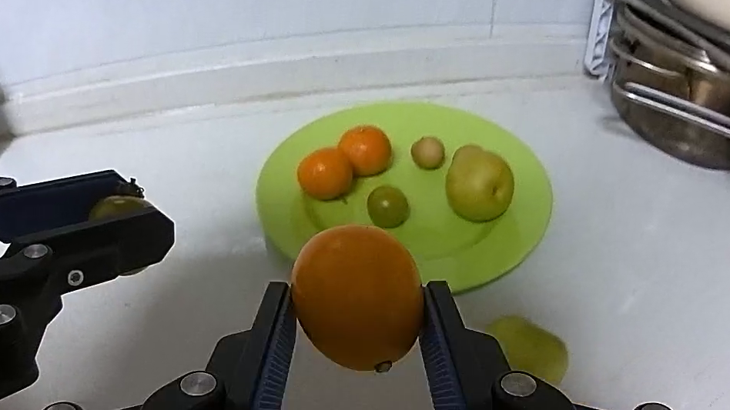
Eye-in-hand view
Input: Were the photo printed and hung upside down on a wall, which of the orange at (356, 285) or the green apple at (480, 184) would be seen nearer the floor?
Output: The green apple.
Input: To retreat from the green apple at (480, 184), should a gripper at the image's centre head right or left in the picture?
Output: Left.
Input: With the origin at the orange at (356, 285) and x increasing to the left in the image, is the green apple at (480, 184)'s x coordinate negative or positive?
Output: Negative.
